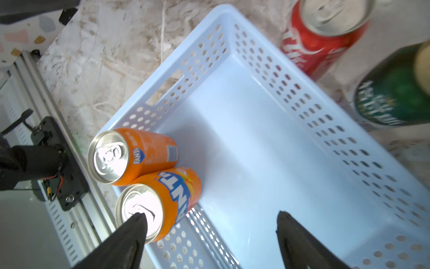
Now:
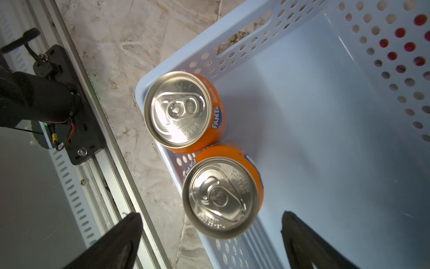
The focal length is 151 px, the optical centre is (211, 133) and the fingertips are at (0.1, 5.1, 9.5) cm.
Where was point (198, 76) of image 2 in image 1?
[122, 130]
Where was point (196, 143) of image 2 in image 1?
[123, 177]
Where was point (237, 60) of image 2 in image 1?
[175, 102]
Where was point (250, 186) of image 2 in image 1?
[160, 201]
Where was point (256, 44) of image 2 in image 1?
[185, 89]
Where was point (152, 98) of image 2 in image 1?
[94, 152]
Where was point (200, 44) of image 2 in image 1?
[133, 102]
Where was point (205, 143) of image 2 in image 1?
[133, 175]
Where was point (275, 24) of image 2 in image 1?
[191, 74]
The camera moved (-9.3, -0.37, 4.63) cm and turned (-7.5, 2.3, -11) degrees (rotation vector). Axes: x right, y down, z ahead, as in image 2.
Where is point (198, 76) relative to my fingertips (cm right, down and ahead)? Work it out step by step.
Match in image 1: (122, 130)
Lens distortion: small
Corrected for the turn = (122, 130) rotated by (7.5, -2.3, 11) degrees = (116, 91)
Parallax in x = 116 − 198 = -82 px
Pixels from centre = 116 − 211 = -95 px
Depth = (focal length × move right − pixels from centre × move ahead) ÷ parallax = (151 × (-9.3) − (-95) × 4.63) ÷ (-82) = (-1404.3 − (-439.85)) ÷ (-82) = -964.45 ÷ (-82) = 11.8 cm
Right of the camera ≈ -1.0 cm
Down from the camera ≈ -4.1 cm
From the fingertips = (right, down, depth) − fingertips = (-1.0, -4.1, 11.8) − (0.1, 5.1, 9.5) = (-1.1, -9.2, 2.3) cm
Between the fingers? no
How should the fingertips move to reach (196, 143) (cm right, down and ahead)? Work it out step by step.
Match in image 1: (123, 177)
Lens distortion: small
Corrected for the turn = (123, 177) rotated by (7.5, -2.3, 11) degrees = (112, 139)
Parallax in x = 112 − 196 = -84 px
Pixels from centre = 112 − 211 = -99 px
Depth = (focal length × move right − pixels from centre × move ahead) ÷ parallax = (151 × (-9.3) − (-99) × 4.63) ÷ (-84) = (-1404.3 − (-458.37)) ÷ (-84) = -945.93 ÷ (-84) = 11.3 cm
Right of the camera = (x − centre x) × depth ÷ focal length = (196 − 211) × 11.3 ÷ 151 = -1.1 cm
Down from the camera = (y − centre y) × depth ÷ focal length = (143 − 133) × 11.3 ÷ 151 = 0.7 cm
From the fingertips = (right, down, depth) − fingertips = (-1.1, 0.7, 11.3) − (0.1, 5.1, 9.5) = (-1.2, -4.4, 1.8) cm
Between the fingers? no
